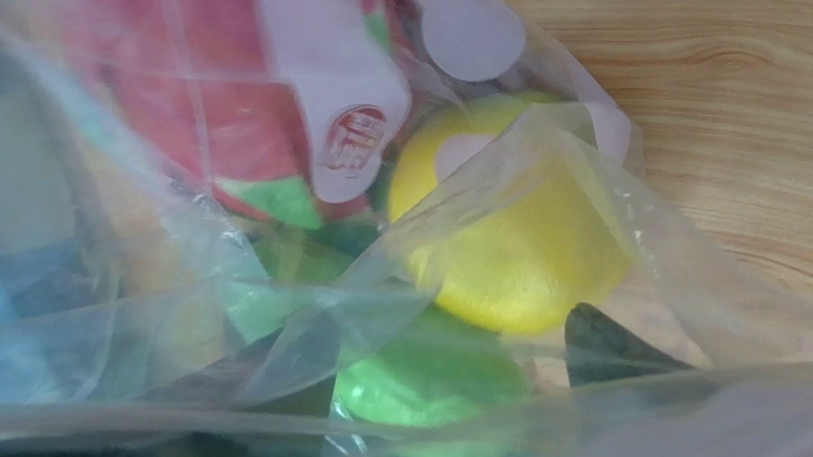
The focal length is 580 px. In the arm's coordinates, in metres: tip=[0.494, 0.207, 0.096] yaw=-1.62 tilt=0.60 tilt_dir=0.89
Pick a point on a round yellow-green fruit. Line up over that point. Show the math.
Round yellow-green fruit: at (537, 260)
Going straight down, the gripper lands at: (491, 265)
Error right in the image ~ 0.012 m
Error up in the image ~ 0.003 m
Image right, in the arm's axes = (cos(yaw), sin(yaw)) = (cos(-1.62), sin(-1.62)) = (-0.049, -0.999)
Image up, in the arm's axes = (-sin(yaw), cos(yaw)) = (0.999, -0.049)
Move = error right * image right + error up * image up = 0.012 * (-0.049, -0.999) + 0.003 * (0.999, -0.049) = (0.002, -0.012) m
Goal = tip + move = (0.494, 0.207) + (0.002, -0.012) = (0.496, 0.195) m
Distance to move = sqrt(0.002**2 + (-0.012)**2) = 0.012 m
Lined up before the move (within 0.02 m)? 0.012 < 0.02, so yes
